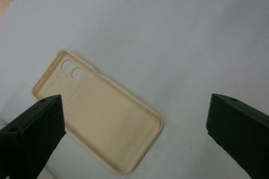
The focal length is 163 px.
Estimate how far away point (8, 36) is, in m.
0.271
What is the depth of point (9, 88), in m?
0.246
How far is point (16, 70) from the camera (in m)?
0.251
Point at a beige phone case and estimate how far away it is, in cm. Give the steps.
Pixel: (99, 119)
Opposite edges: (76, 137), (116, 83)
Size in pixels = √((116 − 76)² + (137 − 83)²) = 67 px
Actual size ≈ 8.5 cm
Depth = focal length × actual size ÷ size in pixels = 163 × 8.5 ÷ 67 = 20.7 cm
